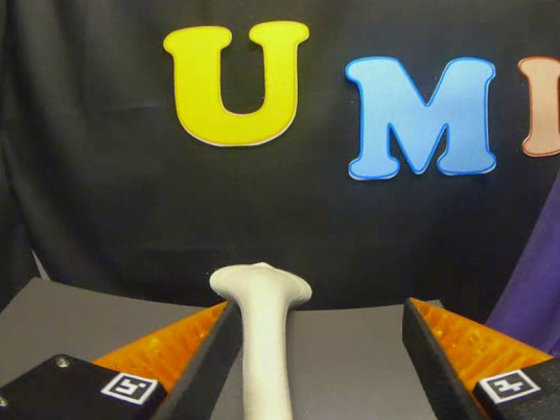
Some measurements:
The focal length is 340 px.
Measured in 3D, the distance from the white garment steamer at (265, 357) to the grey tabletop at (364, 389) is 9.2cm.
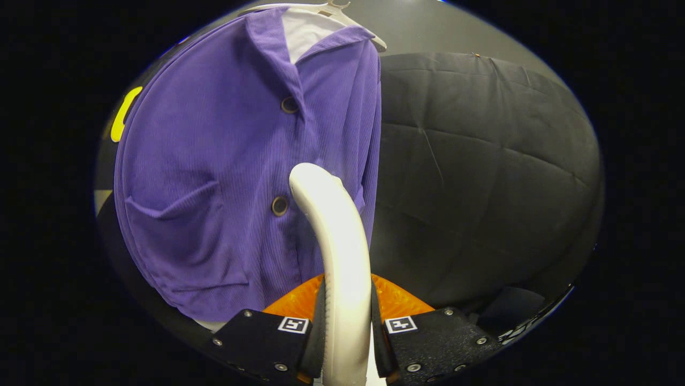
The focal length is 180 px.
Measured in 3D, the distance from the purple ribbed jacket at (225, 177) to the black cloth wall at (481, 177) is 66.1cm.
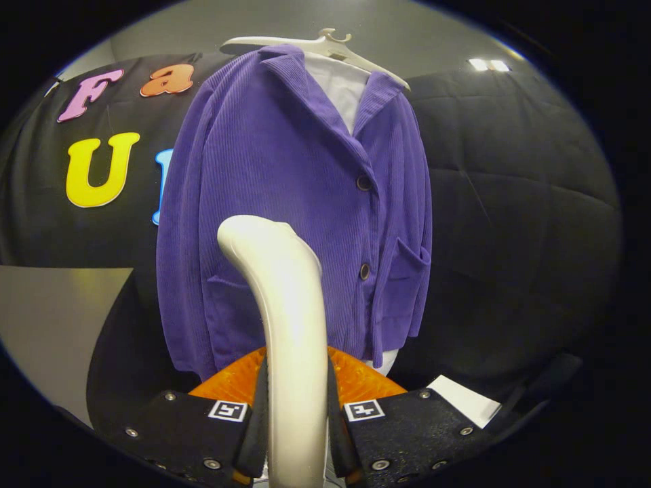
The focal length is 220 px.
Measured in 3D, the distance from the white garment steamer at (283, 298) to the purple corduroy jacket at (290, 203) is 15.8cm.
